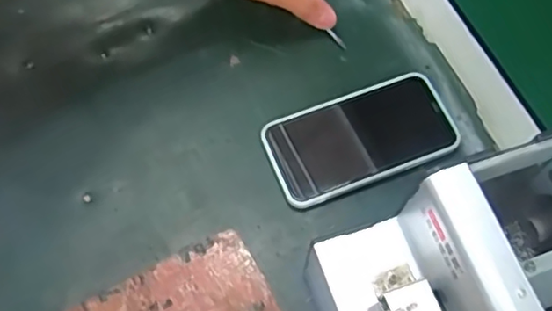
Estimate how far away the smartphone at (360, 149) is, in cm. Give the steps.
Edges: (273, 171), (444, 105)
Actual size across the line of sight: about 14.3 cm
Apparent size = sqrt((444 - 273)^2 + (171 - 105)^2) = 183 px
Focal length: about 580 px
Distance = focal length * actual size / apparent size = 580 * 14.3 / 183 = 45.3 cm
